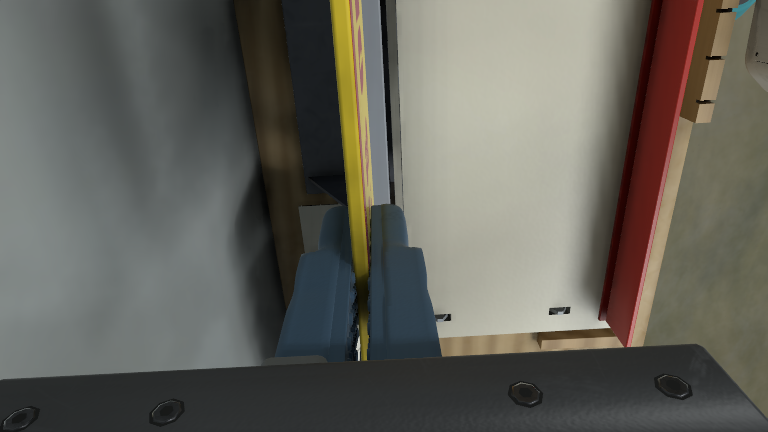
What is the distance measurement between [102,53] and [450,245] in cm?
26.8

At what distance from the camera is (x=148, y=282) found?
1.185ft

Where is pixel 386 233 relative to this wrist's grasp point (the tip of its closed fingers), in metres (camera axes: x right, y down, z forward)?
(0.007, 0.000, -0.024)

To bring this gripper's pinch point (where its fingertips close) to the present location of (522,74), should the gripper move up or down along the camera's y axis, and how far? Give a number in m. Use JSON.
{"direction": "up", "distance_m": 0.095}

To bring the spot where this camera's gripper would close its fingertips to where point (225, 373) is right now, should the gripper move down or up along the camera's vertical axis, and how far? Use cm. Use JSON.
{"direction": "down", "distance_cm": 1.9}

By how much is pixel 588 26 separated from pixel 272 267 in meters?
0.567

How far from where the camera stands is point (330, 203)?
2.341ft

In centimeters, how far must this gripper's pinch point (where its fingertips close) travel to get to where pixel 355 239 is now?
4.2

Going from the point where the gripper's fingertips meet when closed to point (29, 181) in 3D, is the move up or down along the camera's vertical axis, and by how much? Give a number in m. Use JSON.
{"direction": "up", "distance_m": 0.023}

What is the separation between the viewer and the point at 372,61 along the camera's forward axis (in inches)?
9.36

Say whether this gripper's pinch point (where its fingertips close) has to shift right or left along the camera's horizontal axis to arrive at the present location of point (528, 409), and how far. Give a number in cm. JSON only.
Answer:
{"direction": "right", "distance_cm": 2.6}

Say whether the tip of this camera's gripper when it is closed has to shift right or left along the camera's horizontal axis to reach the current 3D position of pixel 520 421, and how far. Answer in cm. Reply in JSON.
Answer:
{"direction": "right", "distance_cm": 2.4}

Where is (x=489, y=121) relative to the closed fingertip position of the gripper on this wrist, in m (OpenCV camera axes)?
(0.076, -0.067, 0.158)

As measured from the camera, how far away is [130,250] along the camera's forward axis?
339mm

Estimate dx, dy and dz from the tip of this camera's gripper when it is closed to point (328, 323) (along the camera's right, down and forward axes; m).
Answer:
(-0.006, 0.018, -0.060)

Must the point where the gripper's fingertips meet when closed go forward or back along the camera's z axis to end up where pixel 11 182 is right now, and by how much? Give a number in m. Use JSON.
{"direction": "forward", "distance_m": 0.071}

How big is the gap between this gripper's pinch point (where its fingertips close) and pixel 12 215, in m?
0.185

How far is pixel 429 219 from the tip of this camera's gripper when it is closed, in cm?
19.1

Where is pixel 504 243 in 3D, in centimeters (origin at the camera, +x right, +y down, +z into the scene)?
(8.9, 2.0, 36.1)

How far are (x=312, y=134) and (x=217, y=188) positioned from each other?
18.1 cm
